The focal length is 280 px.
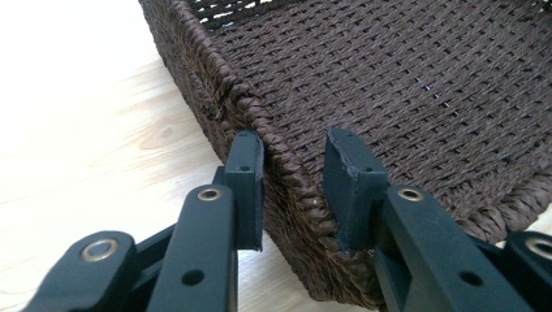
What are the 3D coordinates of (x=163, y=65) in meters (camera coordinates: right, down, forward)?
(-0.105, -0.084, 0.261)

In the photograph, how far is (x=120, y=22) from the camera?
28.3 cm

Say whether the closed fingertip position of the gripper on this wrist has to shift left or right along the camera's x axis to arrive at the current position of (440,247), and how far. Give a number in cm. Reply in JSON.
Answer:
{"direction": "right", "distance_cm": 2.4}

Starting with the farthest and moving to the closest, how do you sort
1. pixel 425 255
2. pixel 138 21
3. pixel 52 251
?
1. pixel 138 21
2. pixel 52 251
3. pixel 425 255

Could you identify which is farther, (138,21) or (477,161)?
(138,21)

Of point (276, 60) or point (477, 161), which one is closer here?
point (477, 161)

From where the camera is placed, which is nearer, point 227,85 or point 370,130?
point 227,85

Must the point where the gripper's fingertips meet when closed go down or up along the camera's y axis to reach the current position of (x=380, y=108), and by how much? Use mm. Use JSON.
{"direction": "up", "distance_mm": 39}

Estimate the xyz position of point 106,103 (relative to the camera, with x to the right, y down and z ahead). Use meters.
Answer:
(-0.146, -0.046, 0.241)

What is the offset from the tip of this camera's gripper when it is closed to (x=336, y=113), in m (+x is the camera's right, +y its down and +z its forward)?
(0.036, -0.034, 0.104)

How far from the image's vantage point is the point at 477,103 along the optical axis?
221 mm

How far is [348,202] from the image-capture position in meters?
0.085

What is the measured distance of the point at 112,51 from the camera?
0.874ft

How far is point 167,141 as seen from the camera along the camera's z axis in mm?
228

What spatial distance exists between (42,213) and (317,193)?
0.691ft

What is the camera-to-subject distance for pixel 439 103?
0.219 m

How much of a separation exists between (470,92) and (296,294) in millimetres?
206

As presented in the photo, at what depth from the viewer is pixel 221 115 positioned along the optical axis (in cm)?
15.4

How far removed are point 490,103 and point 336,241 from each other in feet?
0.693

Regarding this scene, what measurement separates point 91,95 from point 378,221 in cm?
26.1

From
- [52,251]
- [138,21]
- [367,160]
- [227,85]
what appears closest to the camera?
[367,160]

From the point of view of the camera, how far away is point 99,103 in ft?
0.791

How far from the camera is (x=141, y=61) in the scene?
0.262m

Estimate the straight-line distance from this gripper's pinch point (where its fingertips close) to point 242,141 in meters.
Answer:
0.025

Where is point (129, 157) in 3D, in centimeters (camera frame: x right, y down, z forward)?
(-11.5, 0.1, 22.1)

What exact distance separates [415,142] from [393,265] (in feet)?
0.497

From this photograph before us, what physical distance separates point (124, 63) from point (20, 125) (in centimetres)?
9.7
